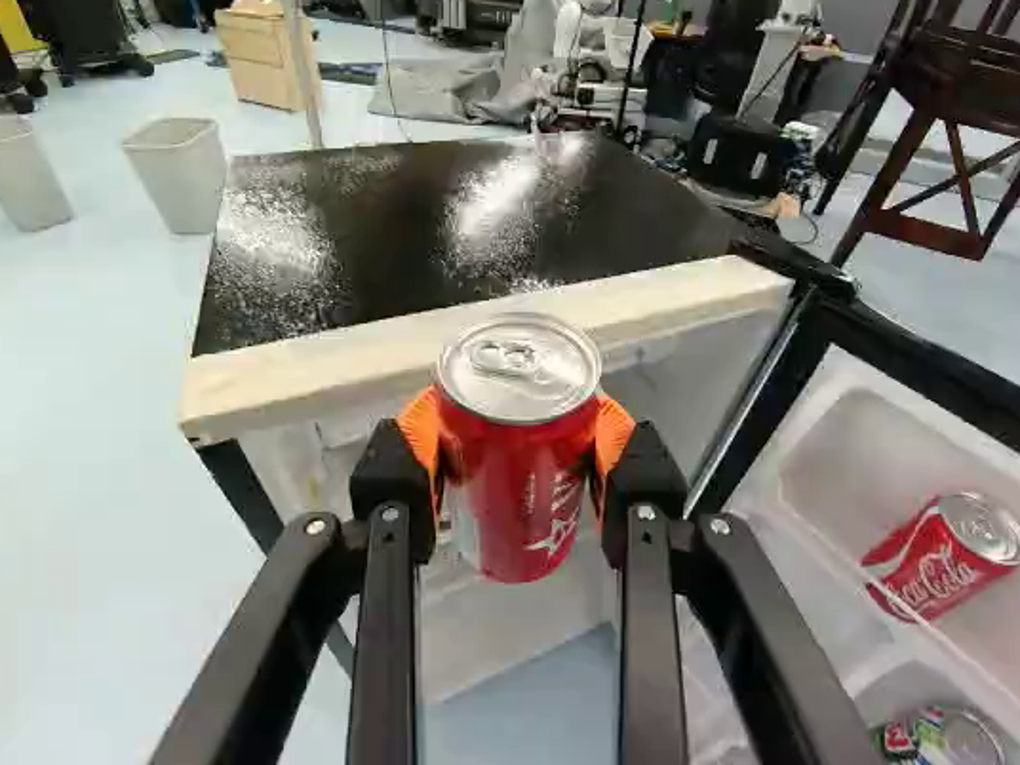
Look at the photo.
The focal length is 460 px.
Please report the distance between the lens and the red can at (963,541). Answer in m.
It's 0.285 m away.
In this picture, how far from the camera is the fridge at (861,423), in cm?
Roughly 35.8 cm.
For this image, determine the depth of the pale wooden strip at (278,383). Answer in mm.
Approximately 260 mm.
